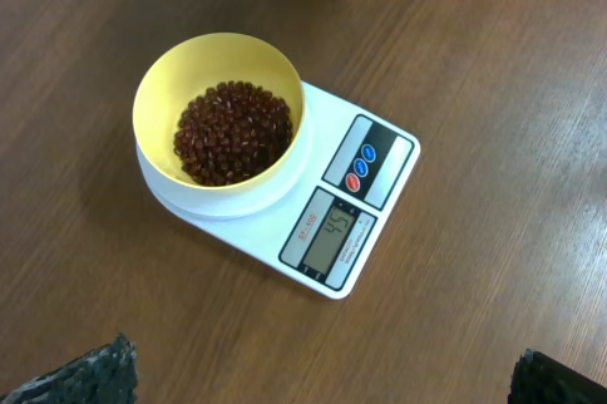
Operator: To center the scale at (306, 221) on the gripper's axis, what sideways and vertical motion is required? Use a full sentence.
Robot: The in-plane displacement from the gripper axis to the scale at (306, 221) amounts to 0.019 metres left and 0.067 metres down.
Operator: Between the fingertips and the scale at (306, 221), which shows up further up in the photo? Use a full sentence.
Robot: In the photo, the scale at (306, 221) appears further up.
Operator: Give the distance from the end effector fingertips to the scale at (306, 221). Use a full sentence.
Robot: Measured at the fingertips, my distance to the scale is 0.233 metres.
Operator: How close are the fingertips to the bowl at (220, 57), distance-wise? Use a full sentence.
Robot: Distance from the claw tips to the bowl is estimated at 0.282 metres.
